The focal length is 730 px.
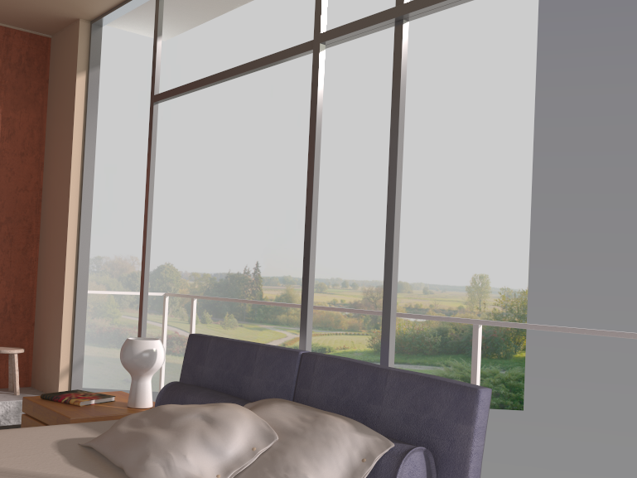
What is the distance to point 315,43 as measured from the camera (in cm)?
357

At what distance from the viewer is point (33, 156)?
5882 mm

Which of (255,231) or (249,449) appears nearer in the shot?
(249,449)

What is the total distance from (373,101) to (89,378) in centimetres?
1217

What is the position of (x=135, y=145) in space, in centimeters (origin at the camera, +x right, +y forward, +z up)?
(-565, 2248, 289)

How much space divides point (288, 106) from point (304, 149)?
1421mm

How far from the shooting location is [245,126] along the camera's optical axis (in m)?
22.6

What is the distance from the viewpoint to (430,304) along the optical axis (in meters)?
22.5

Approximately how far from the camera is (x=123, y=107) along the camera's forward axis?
2254 centimetres

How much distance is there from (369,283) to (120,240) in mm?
7760

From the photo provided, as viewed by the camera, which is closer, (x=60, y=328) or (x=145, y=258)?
(x=145, y=258)

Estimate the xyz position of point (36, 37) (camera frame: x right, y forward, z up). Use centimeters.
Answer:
(-230, 592, 164)

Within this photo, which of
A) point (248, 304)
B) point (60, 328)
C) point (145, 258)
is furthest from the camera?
point (248, 304)

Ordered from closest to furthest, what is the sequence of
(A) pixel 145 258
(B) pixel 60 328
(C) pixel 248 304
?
(A) pixel 145 258 → (B) pixel 60 328 → (C) pixel 248 304

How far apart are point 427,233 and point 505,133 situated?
388 cm

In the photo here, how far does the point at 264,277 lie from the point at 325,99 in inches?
228

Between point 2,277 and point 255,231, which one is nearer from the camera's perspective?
point 2,277

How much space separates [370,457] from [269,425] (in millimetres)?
392

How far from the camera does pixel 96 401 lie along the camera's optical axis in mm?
3633

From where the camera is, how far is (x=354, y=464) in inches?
86.7

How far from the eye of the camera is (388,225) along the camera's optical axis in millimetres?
3171

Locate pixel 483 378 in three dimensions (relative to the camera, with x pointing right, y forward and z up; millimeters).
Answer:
(4972, 22416, -4210)

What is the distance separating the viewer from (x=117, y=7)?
5.28m
